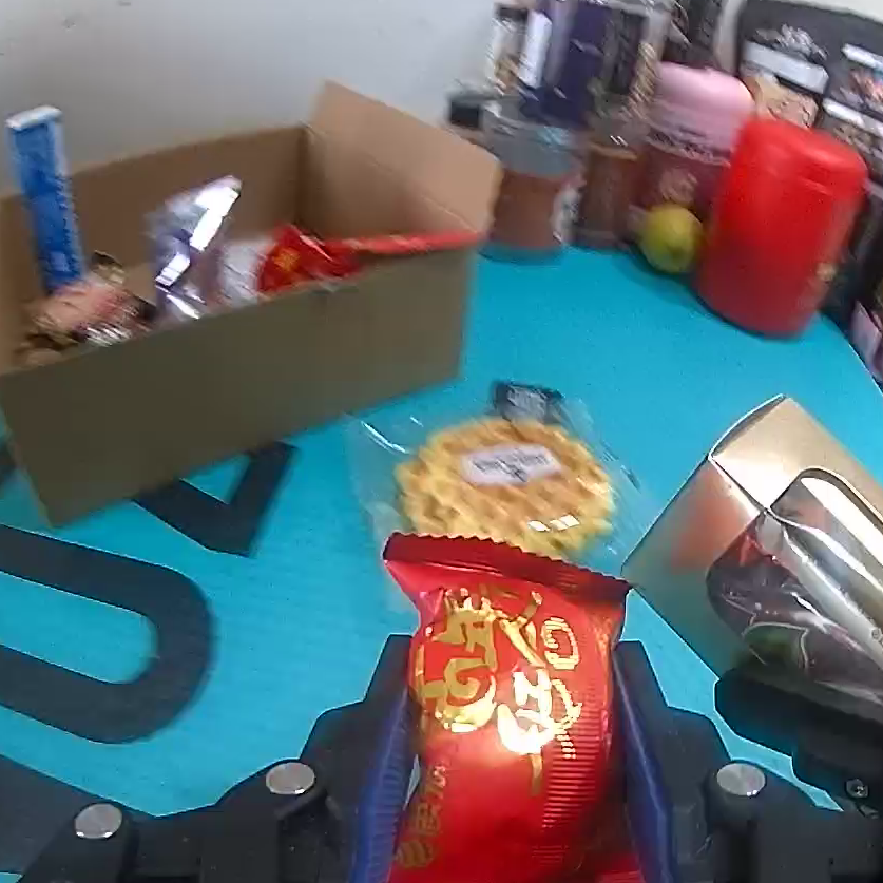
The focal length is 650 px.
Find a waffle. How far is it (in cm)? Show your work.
Position in the image: (524, 484)
Edge pixels: (402, 463), (614, 501)
Span in pixels = √((614 − 402)² + (501 − 463)²) = 215 px
Real span ≈ 9.4 cm
Depth = focal length × real span / span in pixels = 650 × 9.4 / 215 = 28.4 cm
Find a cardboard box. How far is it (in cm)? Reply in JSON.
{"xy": [109, 423], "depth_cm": 22.8}
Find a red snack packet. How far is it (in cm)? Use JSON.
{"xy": [513, 832], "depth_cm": 8.9}
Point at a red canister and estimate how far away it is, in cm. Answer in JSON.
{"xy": [788, 198], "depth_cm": 37.7}
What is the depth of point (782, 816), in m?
0.069
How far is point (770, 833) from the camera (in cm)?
6.6
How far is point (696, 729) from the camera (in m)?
0.091
